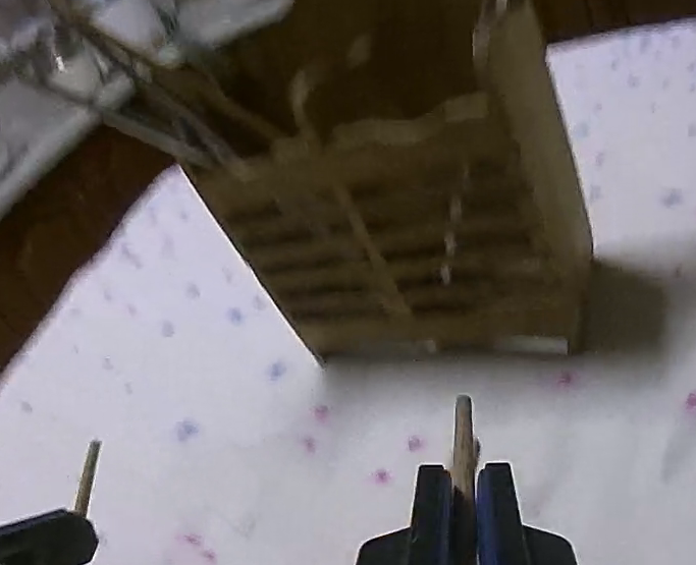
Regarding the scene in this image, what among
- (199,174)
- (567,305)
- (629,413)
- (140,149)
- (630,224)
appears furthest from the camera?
(140,149)

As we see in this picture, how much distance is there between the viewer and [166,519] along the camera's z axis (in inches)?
11.10

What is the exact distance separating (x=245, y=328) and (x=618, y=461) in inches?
9.52

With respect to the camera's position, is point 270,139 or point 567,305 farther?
point 270,139

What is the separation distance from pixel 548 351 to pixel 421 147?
0.11 metres

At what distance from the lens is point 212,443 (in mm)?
311

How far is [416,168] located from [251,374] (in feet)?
0.56

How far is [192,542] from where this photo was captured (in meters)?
0.26

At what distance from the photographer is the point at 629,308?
250 mm

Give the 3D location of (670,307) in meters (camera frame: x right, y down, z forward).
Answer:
(0.134, 0.010, 0.239)

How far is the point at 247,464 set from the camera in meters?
0.29

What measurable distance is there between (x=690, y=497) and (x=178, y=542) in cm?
21.9

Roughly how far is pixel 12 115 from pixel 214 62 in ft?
5.84

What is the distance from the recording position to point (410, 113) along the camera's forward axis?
0.27m

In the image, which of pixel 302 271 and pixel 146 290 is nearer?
pixel 302 271

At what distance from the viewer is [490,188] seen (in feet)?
0.70

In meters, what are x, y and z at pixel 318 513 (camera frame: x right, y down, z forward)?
(-0.014, 0.094, 0.245)

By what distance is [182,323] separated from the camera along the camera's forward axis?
1.383ft

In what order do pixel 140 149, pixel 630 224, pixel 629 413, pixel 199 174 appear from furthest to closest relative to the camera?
pixel 140 149
pixel 630 224
pixel 199 174
pixel 629 413

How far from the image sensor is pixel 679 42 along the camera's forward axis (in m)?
0.44

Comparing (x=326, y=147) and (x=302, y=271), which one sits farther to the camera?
(x=302, y=271)

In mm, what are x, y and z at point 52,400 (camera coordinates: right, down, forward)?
(-225, 83, 430)

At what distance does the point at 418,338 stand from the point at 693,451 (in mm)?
133
